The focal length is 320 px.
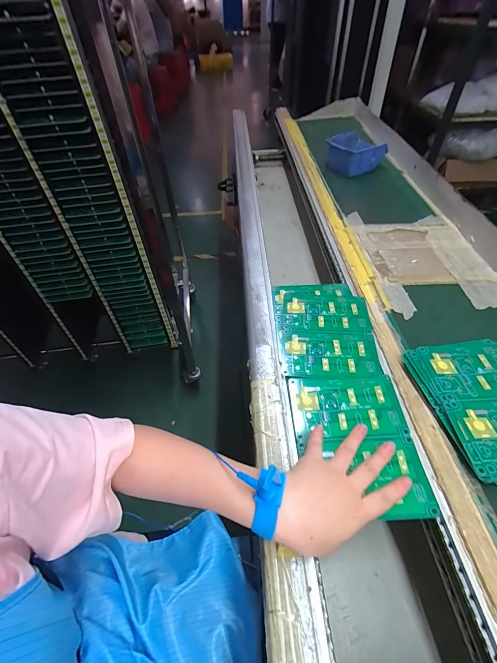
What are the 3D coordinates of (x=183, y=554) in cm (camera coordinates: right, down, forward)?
(-8.8, 30.0, 42.6)

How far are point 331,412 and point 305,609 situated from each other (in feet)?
0.636

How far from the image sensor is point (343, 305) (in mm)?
520

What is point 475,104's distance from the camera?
5.358ft

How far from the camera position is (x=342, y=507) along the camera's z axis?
0.954 feet

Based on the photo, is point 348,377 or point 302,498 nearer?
point 302,498

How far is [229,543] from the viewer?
1.368 ft

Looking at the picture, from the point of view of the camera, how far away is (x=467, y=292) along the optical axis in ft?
1.785

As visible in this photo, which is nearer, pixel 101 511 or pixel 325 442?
pixel 101 511

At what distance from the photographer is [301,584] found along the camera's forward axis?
0.931 ft

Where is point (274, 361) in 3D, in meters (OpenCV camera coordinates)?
(0.037, 0.042, 0.451)

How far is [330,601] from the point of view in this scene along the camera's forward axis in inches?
14.25

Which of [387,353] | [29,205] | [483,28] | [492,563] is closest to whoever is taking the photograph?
[492,563]

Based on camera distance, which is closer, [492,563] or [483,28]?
[492,563]

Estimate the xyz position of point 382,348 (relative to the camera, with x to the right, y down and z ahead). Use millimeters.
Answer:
(196, 25, 461)

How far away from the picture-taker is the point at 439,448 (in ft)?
1.188

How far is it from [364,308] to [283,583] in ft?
1.260

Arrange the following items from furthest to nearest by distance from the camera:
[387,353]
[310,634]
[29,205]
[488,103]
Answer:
[488,103]
[29,205]
[387,353]
[310,634]

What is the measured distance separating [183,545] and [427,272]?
0.599 m

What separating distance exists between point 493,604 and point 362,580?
142mm

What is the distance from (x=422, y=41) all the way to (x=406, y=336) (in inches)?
84.00

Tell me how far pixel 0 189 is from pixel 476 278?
100.6 cm

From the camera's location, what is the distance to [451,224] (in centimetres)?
68.6
